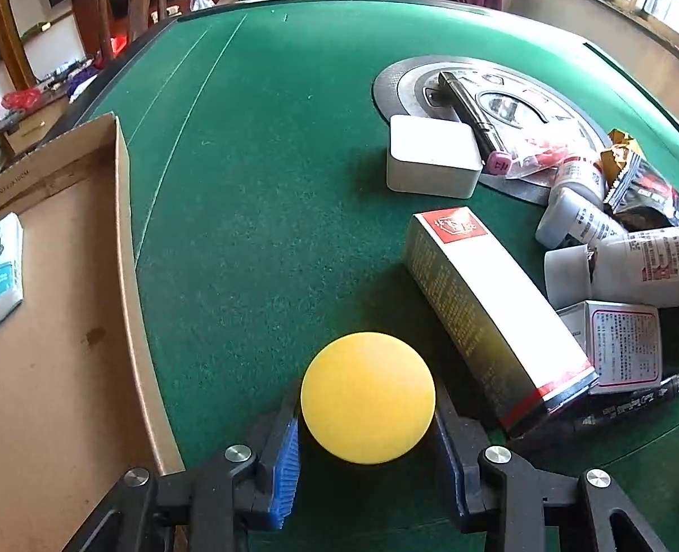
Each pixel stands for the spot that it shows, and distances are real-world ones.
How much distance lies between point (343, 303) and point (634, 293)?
0.406 ft

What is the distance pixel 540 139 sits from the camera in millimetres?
201

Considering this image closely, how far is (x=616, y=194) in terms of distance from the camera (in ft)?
0.445

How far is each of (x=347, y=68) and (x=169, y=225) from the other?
206mm

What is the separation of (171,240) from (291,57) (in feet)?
0.754

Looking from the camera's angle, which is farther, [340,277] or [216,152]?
[216,152]

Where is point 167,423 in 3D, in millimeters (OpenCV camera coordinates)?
(-66, 54, 111)

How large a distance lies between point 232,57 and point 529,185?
30.3cm

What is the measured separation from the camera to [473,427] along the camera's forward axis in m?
0.080

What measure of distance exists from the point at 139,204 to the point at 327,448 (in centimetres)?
17.5

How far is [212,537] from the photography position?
47mm

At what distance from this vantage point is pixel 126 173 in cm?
17.9

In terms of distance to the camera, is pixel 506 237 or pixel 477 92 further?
pixel 477 92

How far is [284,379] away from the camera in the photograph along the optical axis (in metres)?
0.126

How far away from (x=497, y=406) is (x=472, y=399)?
1.7cm

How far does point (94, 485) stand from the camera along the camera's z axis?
9.2 cm

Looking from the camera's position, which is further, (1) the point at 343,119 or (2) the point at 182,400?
(1) the point at 343,119

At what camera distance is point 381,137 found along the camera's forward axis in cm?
20.7

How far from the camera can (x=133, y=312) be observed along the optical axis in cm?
11.9

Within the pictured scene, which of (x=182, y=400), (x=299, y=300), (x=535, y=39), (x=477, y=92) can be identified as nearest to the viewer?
(x=182, y=400)

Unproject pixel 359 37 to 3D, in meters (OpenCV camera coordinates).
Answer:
(0.017, -0.267, 0.320)

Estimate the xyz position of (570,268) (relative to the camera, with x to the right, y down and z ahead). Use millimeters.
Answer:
(99, -5, 126)

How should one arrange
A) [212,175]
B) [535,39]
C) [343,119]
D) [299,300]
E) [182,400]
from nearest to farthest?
1. [182,400]
2. [299,300]
3. [212,175]
4. [343,119]
5. [535,39]
